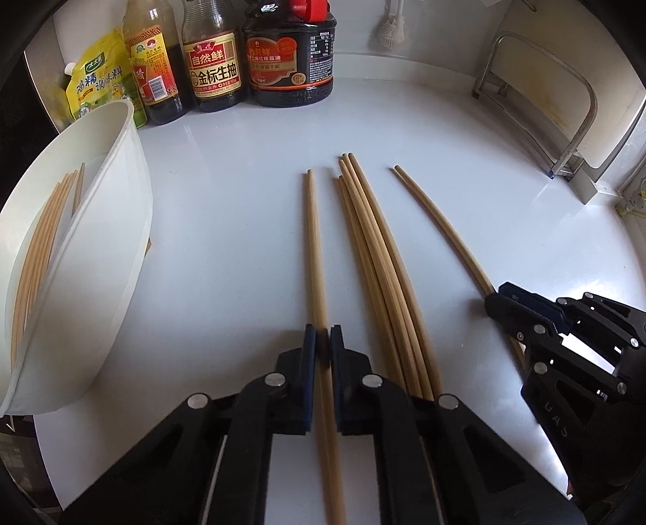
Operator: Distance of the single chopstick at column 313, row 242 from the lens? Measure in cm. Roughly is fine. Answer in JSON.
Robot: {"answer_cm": 15}
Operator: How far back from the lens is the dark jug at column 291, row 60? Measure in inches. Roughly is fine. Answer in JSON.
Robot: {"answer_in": 7}
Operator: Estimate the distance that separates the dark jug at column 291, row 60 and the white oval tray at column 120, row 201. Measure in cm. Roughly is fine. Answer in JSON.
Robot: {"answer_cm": 20}
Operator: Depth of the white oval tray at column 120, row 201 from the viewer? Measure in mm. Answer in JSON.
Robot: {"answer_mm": 96}
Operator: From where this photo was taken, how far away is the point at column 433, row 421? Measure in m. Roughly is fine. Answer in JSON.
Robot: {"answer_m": 0.06}
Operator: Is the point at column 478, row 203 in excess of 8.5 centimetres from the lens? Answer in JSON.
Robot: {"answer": true}
